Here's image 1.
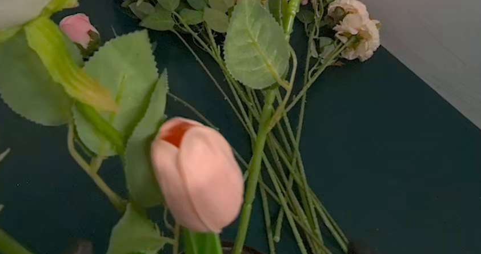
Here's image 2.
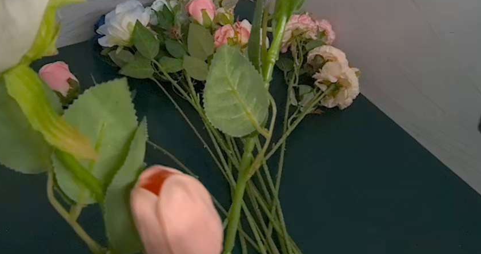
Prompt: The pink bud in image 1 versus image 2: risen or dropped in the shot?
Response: risen

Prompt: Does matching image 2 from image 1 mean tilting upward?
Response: yes

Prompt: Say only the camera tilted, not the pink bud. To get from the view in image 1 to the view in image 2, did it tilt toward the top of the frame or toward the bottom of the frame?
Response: toward the top of the frame

